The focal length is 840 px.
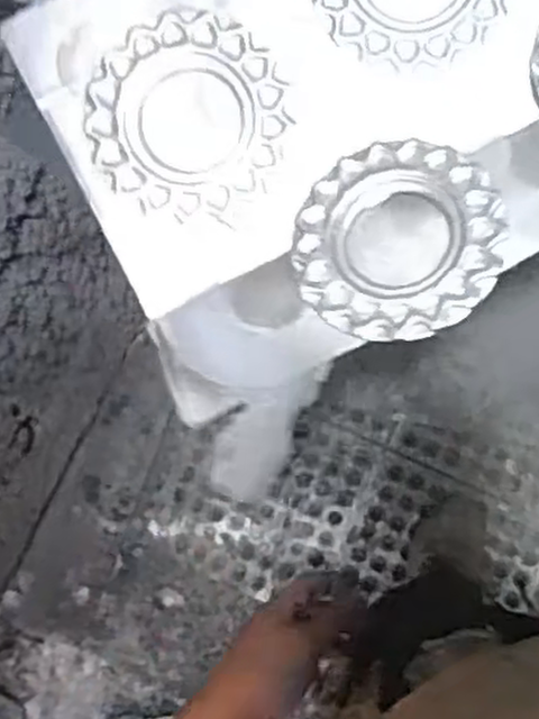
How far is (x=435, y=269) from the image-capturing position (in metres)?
0.618

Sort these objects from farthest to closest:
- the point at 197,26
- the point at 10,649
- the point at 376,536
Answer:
the point at 10,649 > the point at 376,536 > the point at 197,26

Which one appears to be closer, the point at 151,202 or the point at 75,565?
the point at 151,202

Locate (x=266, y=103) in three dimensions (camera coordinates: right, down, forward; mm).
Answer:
(1, -202, 675)

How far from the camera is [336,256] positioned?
650mm

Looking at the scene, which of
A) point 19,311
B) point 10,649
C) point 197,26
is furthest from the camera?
point 10,649

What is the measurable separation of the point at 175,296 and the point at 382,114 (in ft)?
0.725

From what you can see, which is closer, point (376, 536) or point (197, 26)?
point (197, 26)

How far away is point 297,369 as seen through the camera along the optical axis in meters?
0.636

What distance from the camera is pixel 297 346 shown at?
640 millimetres

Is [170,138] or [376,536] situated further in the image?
[376,536]

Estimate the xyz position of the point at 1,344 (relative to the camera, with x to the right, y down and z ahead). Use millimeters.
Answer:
(-310, -19, 1084)

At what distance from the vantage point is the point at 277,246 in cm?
67.8

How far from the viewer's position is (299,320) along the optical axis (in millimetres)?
650

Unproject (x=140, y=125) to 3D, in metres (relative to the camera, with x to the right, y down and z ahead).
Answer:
(-0.097, -0.186, 0.696)

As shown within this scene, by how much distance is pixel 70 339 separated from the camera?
4.047 ft

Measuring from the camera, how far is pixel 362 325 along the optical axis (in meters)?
0.623

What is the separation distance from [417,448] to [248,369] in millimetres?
743

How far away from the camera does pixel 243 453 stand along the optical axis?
2.101 feet

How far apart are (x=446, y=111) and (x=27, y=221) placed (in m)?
0.546

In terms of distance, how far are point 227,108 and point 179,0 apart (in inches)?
3.72

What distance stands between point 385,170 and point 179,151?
0.166m

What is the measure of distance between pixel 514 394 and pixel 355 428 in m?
0.262
